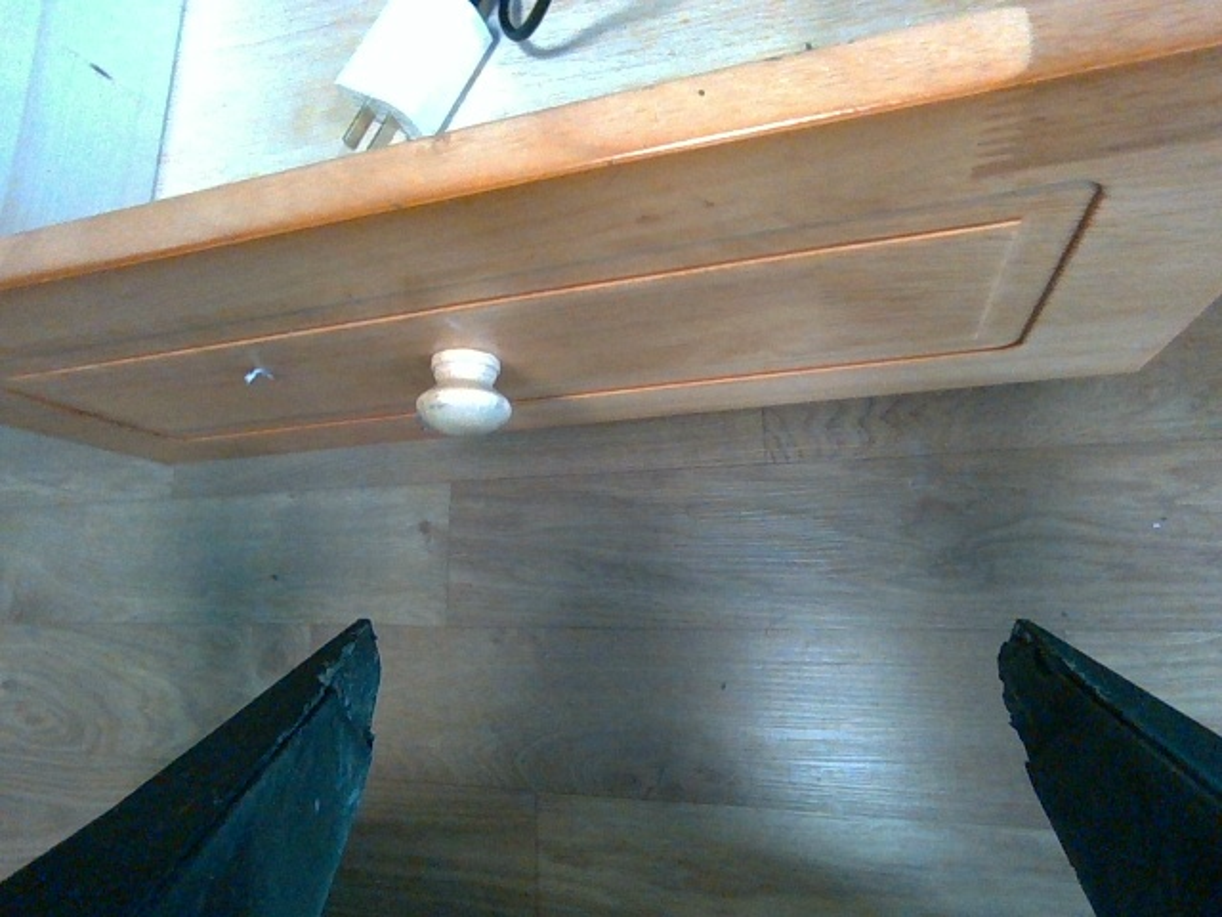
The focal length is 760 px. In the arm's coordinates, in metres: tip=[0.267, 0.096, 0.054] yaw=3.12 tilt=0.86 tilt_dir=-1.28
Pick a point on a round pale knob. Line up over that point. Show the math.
Round pale knob: at (463, 390)
Going straight down, the gripper lands at: (838, 678)
Gap right in the image ~ -0.070 m
Gap up in the image ~ 0.066 m
Image right, in the arm's axes = (cos(yaw), sin(yaw)) = (cos(3.12), sin(3.12)) = (-1.000, 0.022)
Image up, in the arm's axes = (-sin(yaw), cos(yaw)) = (-0.022, -1.000)
Move = gap right * image right + gap up * image up = -0.070 * (-1.000, 0.022) + 0.066 * (-0.022, -1.000) = (0.069, -0.068) m
Goal = tip + move = (0.267, 0.096) + (0.069, -0.068) = (0.336, 0.028) m
Length of the move = sqrt(0.069**2 + (-0.068)**2) = 0.097 m
Lined up before moving (within 0.02 m)? 0.097 >= 0.02, so no
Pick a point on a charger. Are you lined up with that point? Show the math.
Charger: at (415, 71)
Going straight down, the gripper lands at: (838, 678)
Gap right in the image ~ -0.117 m
Gap up in the image ~ 0.208 m
Image right, in the arm's axes = (cos(yaw), sin(yaw)) = (cos(3.12), sin(3.12)) = (-1.000, 0.022)
Image up, in the arm's axes = (-sin(yaw), cos(yaw)) = (-0.022, -1.000)
Move = gap right * image right + gap up * image up = -0.117 * (-1.000, 0.022) + 0.208 * (-0.022, -1.000) = (0.112, -0.211) m
Goal = tip + move = (0.267, 0.096) + (0.112, -0.211) = (0.379, -0.115) m
Length of the move = sqrt(0.112**2 + (-0.211)**2) = 0.239 m
Lined up (within 0.02 m)? 0.239 >= 0.02, so no
